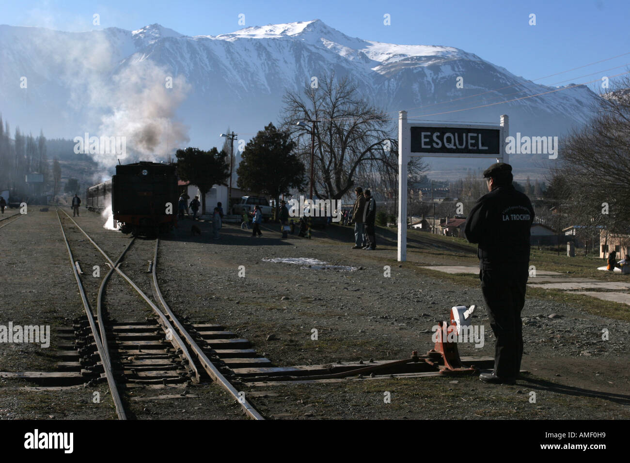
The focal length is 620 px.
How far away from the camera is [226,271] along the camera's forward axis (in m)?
15.3

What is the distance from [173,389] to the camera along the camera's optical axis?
5.52 meters

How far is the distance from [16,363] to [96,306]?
3474 mm

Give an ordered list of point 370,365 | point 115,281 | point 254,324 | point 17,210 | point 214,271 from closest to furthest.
point 370,365, point 254,324, point 115,281, point 214,271, point 17,210

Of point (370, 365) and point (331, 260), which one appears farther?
point (331, 260)

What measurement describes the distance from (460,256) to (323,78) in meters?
34.8

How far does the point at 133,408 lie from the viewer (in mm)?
4883

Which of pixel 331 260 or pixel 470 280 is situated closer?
pixel 470 280

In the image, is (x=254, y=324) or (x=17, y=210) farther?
(x=17, y=210)

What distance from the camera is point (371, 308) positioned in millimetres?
10250

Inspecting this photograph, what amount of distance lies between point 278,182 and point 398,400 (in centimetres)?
4191

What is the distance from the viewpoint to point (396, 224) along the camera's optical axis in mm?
54469

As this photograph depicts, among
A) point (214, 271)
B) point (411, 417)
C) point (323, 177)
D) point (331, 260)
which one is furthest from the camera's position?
point (323, 177)

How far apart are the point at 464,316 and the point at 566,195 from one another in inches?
1471

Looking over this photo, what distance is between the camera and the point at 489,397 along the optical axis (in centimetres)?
521

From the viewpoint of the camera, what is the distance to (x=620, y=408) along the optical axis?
4.90 metres

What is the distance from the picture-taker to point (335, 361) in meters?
6.65

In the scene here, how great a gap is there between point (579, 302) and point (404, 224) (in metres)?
7.85

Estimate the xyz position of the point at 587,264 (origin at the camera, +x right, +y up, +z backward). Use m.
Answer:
(12.45, -1.52, -28.30)

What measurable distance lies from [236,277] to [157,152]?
139 feet

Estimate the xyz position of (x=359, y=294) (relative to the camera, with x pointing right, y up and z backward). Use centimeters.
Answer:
(85, -120, -1178)

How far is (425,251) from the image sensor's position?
77.9 feet

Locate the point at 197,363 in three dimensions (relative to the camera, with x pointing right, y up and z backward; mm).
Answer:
(-1217, -1373, -6434)
